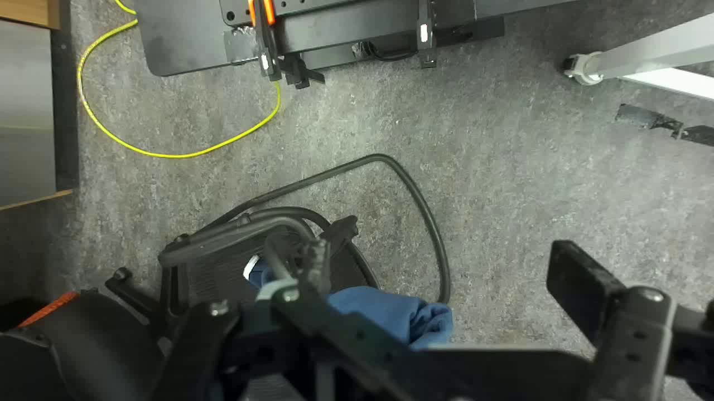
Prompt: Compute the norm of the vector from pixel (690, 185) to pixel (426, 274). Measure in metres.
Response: Approx. 0.790 metres.

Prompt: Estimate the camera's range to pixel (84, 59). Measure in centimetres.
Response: Approx. 150.7 centimetres.

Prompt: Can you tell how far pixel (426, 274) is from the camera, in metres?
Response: Approx. 1.373 metres.

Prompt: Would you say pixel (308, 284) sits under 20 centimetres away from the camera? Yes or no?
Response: Yes.

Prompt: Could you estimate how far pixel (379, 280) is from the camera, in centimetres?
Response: Approx. 141.4 centimetres.

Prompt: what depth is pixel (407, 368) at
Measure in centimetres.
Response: Approx. 8.0 centimetres.

